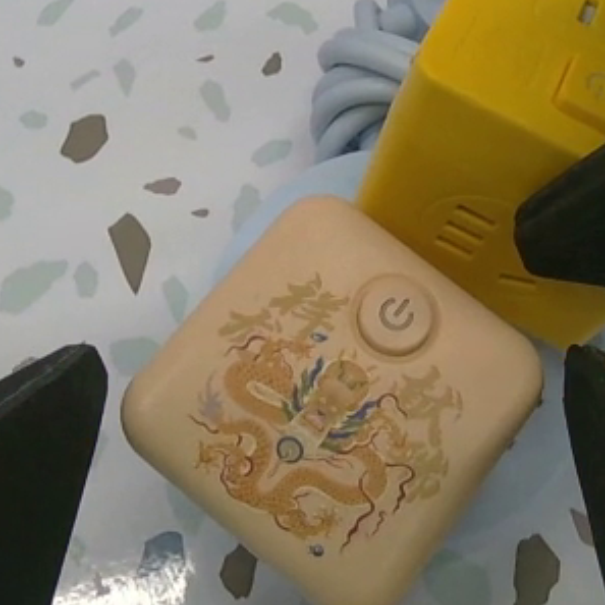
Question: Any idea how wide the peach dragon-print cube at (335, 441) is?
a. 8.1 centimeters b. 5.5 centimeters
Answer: b

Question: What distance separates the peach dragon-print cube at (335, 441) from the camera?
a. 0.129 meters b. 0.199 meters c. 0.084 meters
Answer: a

